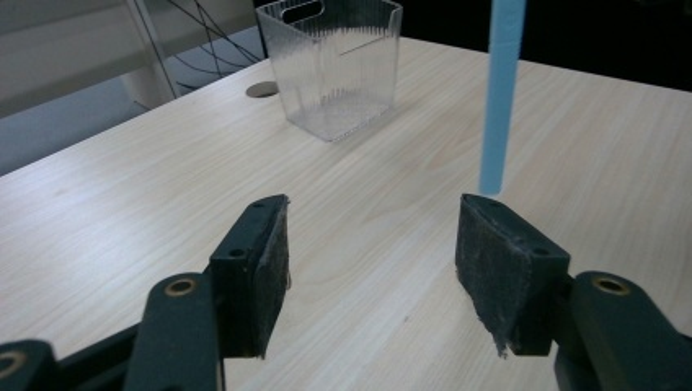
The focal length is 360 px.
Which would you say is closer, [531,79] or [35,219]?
[35,219]

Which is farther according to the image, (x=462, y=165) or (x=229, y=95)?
(x=229, y=95)

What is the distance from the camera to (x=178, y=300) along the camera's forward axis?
0.06 metres

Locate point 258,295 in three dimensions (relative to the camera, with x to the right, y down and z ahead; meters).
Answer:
(-0.018, 0.021, 0.074)

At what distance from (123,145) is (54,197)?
85 millimetres

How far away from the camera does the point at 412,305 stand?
0.729 ft

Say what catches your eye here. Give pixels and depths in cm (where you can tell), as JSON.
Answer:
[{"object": "toothbrush handle", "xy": [500, 98]}, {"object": "box", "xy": [333, 67], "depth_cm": 30.7}]

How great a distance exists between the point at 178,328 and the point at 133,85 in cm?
212.1

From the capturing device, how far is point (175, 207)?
0.993 ft

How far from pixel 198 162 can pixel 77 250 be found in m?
0.12

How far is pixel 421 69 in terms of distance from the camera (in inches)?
18.75

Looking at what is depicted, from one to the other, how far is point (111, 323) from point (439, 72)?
43.8 cm

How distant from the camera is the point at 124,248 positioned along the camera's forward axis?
10.70 inches

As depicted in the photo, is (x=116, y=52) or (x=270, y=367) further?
(x=116, y=52)

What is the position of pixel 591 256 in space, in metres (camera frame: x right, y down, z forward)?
(0.168, 0.042, 0.240)

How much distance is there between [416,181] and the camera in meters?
0.31

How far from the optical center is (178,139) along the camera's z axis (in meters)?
0.38

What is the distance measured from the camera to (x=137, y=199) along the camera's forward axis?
0.31 metres
